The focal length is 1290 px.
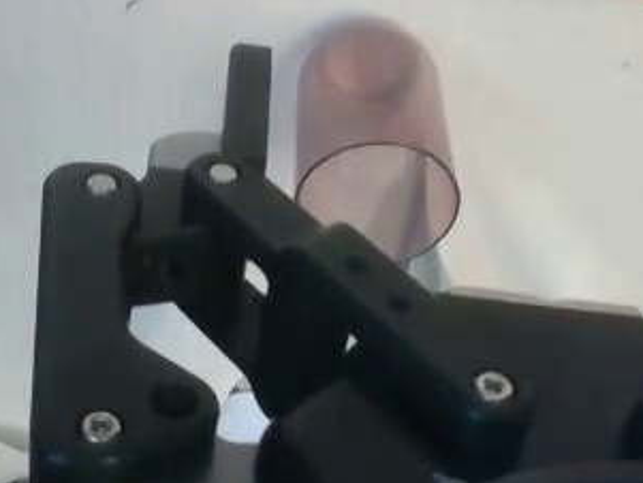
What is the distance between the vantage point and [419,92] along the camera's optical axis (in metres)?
0.56

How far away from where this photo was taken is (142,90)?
2.013ft

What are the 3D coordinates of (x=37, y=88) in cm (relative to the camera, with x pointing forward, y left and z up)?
(61.2, 13.3, 7.2)

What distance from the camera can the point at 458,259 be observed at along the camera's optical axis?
0.69 m

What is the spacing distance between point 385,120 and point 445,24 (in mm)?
84

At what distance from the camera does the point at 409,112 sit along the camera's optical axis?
0.54m

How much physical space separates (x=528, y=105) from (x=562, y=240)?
0.300 feet

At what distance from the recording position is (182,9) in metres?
0.58

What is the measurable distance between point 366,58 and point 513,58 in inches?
2.75

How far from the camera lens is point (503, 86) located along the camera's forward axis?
2.018 ft

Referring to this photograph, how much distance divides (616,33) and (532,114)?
0.06 meters

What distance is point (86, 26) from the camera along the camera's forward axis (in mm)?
589

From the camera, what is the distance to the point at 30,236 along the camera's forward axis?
2.223 ft

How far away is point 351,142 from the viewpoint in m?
0.51

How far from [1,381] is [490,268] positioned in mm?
291

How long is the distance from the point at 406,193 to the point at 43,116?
0.18m

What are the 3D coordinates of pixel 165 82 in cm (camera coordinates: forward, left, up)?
(61.0, 7.3, 7.4)

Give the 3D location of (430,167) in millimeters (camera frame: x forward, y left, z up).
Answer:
(570, -48, 32)
